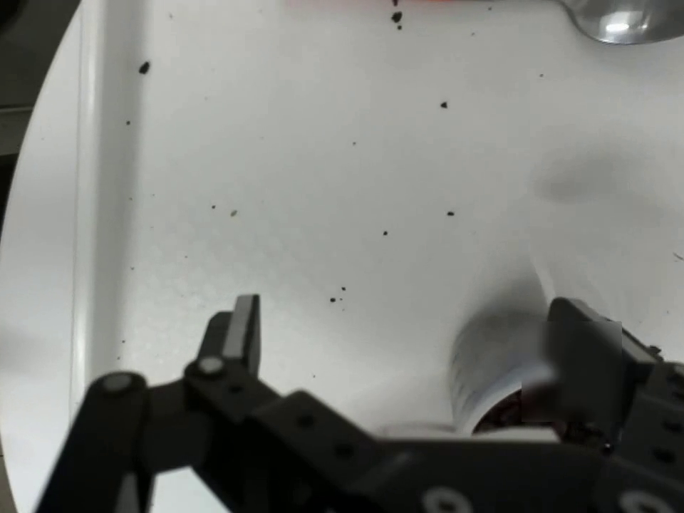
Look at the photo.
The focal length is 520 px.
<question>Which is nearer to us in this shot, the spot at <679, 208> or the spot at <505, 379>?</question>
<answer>the spot at <505, 379></answer>
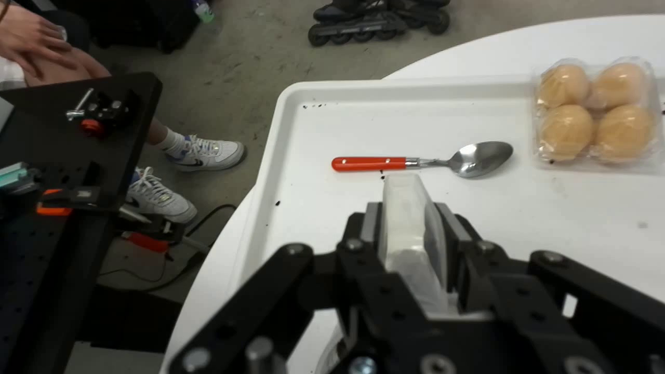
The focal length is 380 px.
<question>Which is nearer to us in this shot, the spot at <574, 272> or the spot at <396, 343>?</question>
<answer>the spot at <396, 343></answer>
